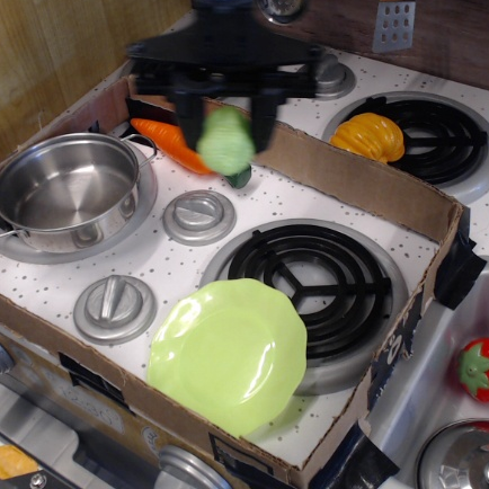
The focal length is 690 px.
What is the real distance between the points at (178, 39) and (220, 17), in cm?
3.9
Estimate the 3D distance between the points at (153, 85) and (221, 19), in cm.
6.1
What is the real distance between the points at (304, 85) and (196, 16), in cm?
7.3
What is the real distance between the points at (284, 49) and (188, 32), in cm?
5.1
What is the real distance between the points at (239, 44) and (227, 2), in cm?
3.1
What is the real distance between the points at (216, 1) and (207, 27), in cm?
2.3
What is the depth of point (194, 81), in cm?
36.5
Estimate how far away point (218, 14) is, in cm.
32.4
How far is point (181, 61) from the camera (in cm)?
34.8
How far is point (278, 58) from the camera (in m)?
0.35
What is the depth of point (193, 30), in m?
0.33
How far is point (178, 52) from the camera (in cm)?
35.0
